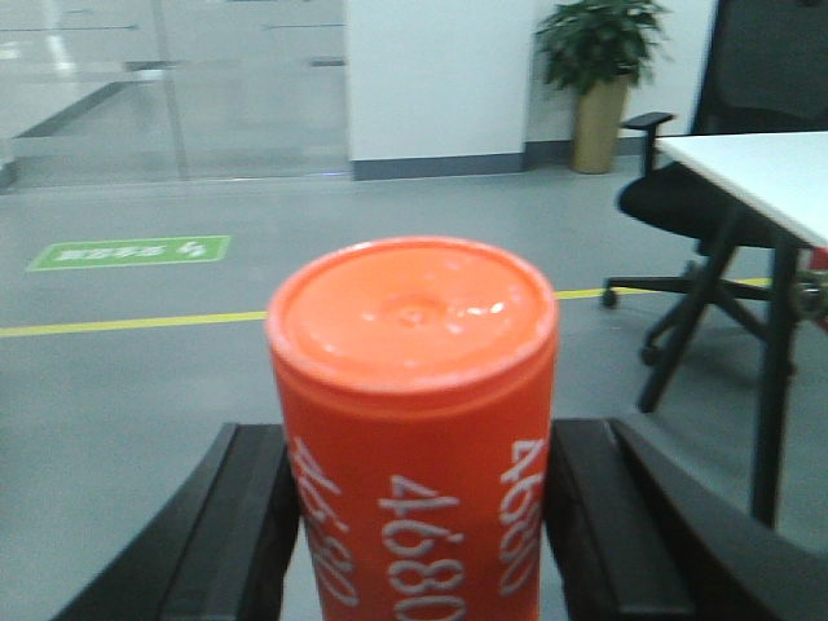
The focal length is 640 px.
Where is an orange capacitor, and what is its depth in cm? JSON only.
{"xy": [410, 375], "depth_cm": 7.9}
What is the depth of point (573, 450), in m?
0.096
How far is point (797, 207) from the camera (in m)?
1.078
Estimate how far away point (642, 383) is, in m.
1.820
